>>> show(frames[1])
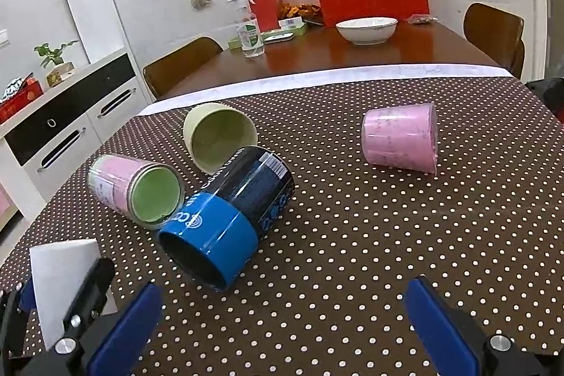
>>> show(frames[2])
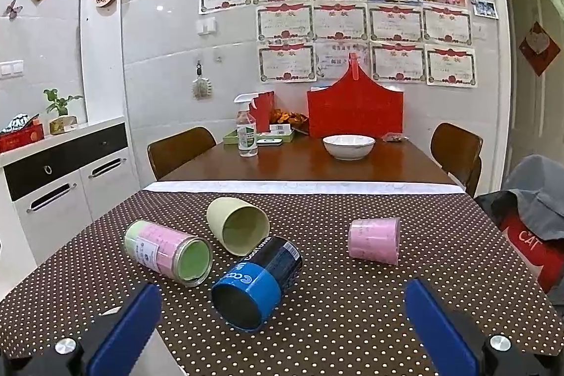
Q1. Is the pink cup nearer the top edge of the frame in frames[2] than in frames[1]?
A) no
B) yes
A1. A

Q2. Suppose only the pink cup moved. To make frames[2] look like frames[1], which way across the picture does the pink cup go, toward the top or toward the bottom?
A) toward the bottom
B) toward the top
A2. B

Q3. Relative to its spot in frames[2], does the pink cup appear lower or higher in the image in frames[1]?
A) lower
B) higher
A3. B

